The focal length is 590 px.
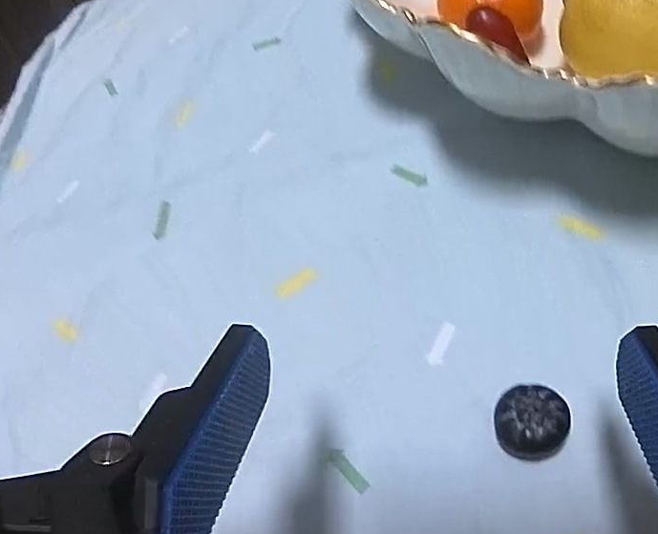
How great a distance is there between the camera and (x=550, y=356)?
167 mm

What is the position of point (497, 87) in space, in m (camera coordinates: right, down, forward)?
(0.051, -0.055, 0.168)

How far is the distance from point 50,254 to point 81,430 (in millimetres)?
82

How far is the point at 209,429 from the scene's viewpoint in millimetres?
91

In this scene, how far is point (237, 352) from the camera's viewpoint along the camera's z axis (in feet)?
0.36

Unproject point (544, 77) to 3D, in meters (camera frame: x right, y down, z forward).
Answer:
(0.060, -0.052, 0.150)

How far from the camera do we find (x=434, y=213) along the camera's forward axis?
0.21m

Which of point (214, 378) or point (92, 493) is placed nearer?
point (92, 493)

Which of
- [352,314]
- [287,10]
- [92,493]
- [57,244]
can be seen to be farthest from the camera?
[287,10]

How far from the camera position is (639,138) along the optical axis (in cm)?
15.7

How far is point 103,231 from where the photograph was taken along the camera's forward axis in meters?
0.23

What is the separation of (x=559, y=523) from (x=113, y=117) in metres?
0.26

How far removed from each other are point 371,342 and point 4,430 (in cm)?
14.4

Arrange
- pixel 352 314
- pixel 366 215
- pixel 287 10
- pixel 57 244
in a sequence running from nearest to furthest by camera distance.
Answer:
pixel 352 314, pixel 366 215, pixel 57 244, pixel 287 10

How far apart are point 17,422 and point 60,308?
49 mm

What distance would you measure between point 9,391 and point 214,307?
0.09 meters

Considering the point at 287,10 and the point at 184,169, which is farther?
the point at 287,10

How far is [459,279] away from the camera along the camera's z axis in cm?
18.9

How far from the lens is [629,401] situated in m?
0.11

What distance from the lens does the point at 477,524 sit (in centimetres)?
14.6

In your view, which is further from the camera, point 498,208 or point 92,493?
point 498,208

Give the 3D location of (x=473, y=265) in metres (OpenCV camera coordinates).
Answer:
(0.047, 0.000, 0.191)

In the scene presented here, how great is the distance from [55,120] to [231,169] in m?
0.13
